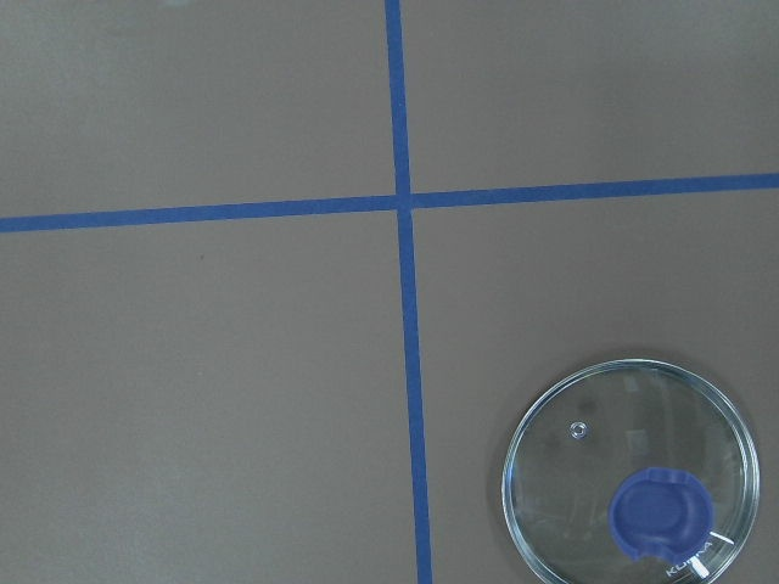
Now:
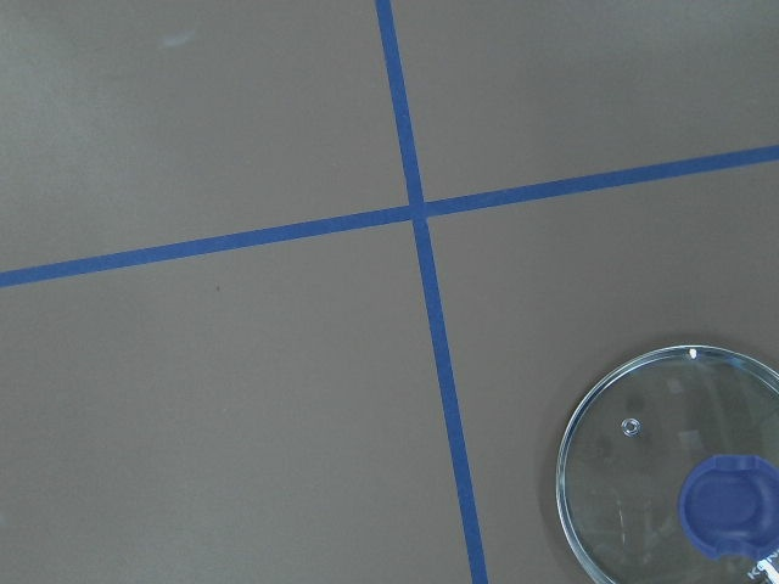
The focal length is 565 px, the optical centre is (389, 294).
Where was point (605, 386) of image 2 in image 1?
[560, 389]
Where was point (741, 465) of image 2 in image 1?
[672, 478]
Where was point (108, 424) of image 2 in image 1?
[87, 375]
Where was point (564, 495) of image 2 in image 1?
[509, 486]
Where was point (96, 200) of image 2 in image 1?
[88, 156]
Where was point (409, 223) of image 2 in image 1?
[394, 212]
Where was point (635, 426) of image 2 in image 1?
[583, 430]
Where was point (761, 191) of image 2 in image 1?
[737, 219]
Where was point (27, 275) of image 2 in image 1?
[16, 224]
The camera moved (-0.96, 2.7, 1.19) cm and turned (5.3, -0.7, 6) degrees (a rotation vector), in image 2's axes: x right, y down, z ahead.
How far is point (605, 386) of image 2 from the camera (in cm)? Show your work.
Match in image 1: (560, 389)
Lens distortion: small
With the camera's turn undone = (560, 389) rotated by (-5.3, 0.7, -6) degrees = (583, 425)
Disparity in y = 425 - 386 = 39 px
Pixels from centre = 425 - 294 = 131 px
Depth = (focal length × move down - pixels from centre × move ahead) / disparity = (565 × 2.7 - 131 × 1.19) / 39 = (1525.5 - 155.89) / 39 = 1369.61 / 39 = 35.1 cm
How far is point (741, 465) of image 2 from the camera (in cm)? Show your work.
Match in image 1: (672, 478)
Lens distortion: small
With the camera's turn undone = (672, 478) rotated by (-5.3, 0.7, -6) degrees = (711, 506)
Disparity in y = 506 - 465 = 41 px
Pixels from centre = 506 - 294 = 212 px
Depth = (focal length × move down - pixels from centre × move ahead) / disparity = (565 × 2.7 - 212 × 1.19) / 41 = (1525.5 - 252.28) / 41 = 1273.22 / 41 = 31.1 cm
